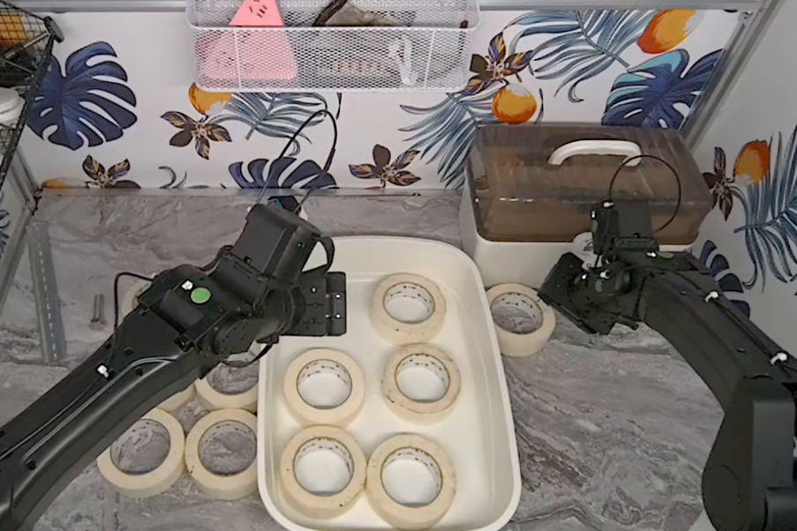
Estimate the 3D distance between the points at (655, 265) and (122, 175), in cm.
92.9
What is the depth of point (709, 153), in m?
1.123
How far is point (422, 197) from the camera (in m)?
1.238
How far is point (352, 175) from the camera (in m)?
1.234
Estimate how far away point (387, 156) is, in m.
1.203
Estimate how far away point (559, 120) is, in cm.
113.7
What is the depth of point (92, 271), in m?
1.124
